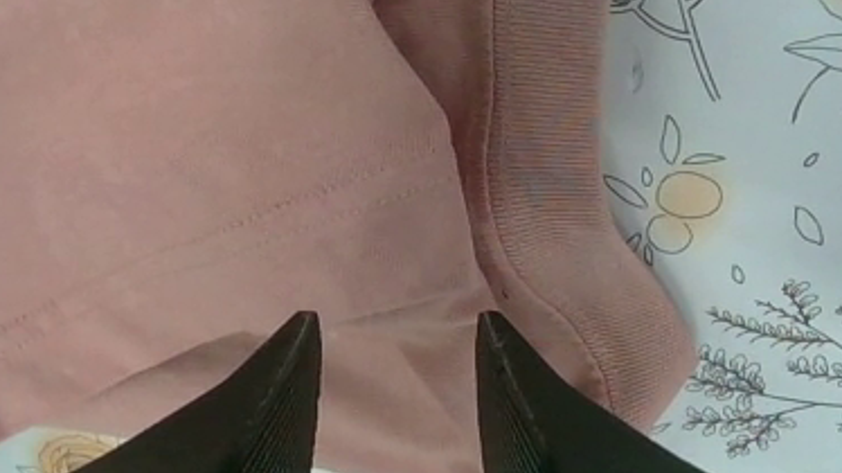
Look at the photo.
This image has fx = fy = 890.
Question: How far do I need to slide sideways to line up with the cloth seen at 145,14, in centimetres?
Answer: 4.7 cm to the left

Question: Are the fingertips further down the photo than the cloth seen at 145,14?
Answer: yes

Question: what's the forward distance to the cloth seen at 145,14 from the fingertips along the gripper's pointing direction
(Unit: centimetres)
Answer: ~5.4 cm

